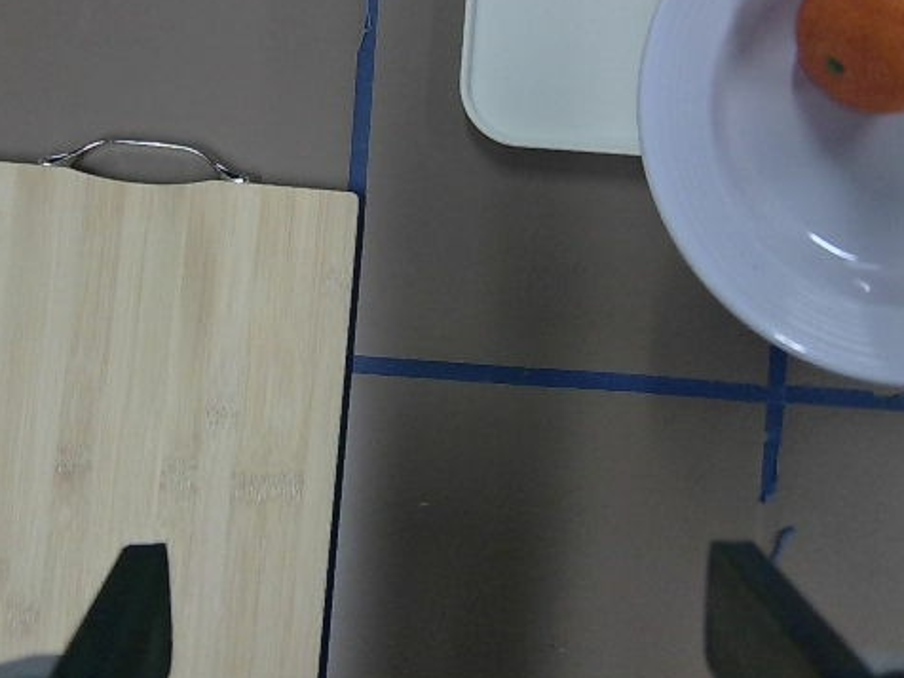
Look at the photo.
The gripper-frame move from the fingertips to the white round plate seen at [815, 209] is 7.6 inches to the right, 2.0 inches up and 9.5 inches forward.
